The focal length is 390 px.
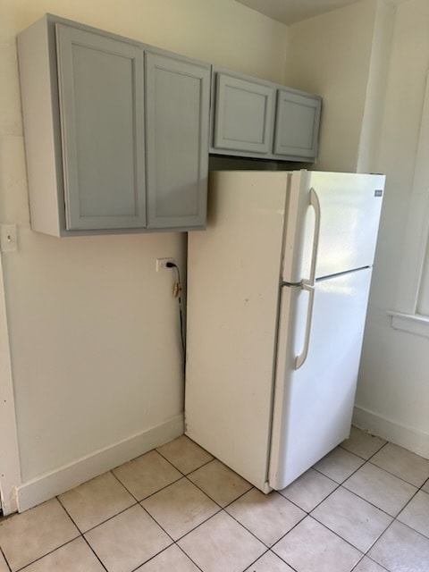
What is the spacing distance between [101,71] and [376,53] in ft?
5.11

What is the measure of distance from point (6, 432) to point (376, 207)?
2106 mm

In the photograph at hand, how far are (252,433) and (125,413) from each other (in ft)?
2.35

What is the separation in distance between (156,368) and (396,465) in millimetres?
1497

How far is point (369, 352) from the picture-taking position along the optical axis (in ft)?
8.38

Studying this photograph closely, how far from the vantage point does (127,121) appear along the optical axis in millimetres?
1546

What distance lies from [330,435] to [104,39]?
219cm

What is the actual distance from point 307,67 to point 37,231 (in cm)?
189

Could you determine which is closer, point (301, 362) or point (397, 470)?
point (301, 362)

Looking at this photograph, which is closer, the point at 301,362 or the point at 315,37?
the point at 301,362

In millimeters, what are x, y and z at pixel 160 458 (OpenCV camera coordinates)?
(-313, 1001, 2281)

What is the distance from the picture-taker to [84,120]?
1.44 meters

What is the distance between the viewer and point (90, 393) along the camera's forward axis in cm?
204

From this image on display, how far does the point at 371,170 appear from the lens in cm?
237

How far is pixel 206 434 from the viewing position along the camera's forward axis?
7.64ft

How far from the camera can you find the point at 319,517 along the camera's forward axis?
190 cm

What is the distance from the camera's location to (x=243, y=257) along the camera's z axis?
1.90 metres

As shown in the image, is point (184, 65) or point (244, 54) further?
point (244, 54)

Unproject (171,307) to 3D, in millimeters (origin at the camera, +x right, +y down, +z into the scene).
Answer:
(-250, 126, 2273)

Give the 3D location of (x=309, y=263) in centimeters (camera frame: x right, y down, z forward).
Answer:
(42, -10, 176)

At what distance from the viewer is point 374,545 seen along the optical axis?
1761 millimetres
